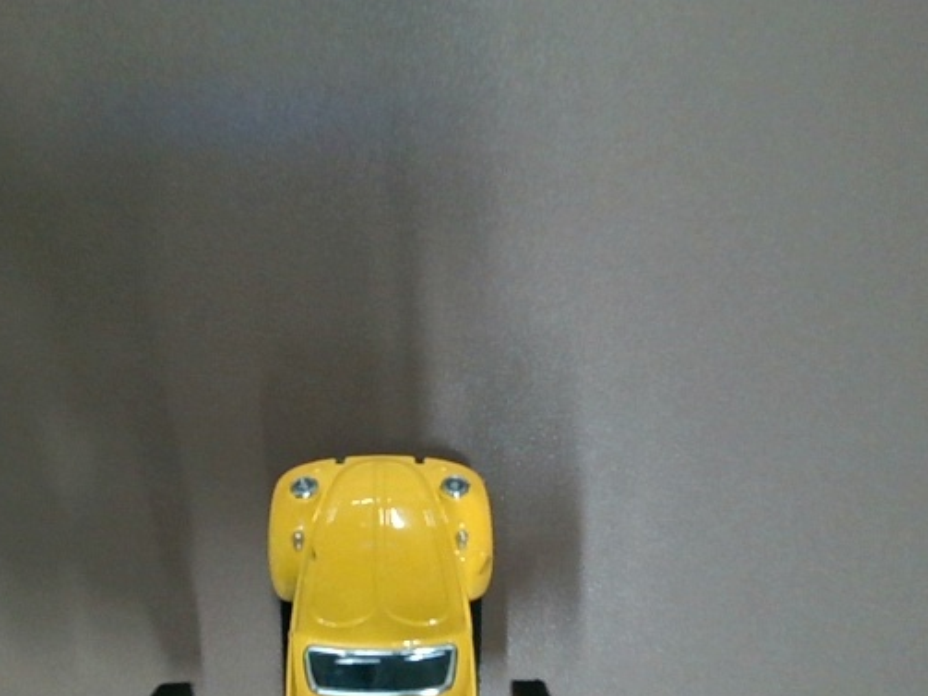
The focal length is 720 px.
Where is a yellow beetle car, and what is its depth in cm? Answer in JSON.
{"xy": [379, 538], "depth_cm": 13.2}
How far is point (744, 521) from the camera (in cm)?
16.8
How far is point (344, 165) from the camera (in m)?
0.153
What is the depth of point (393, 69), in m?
0.150
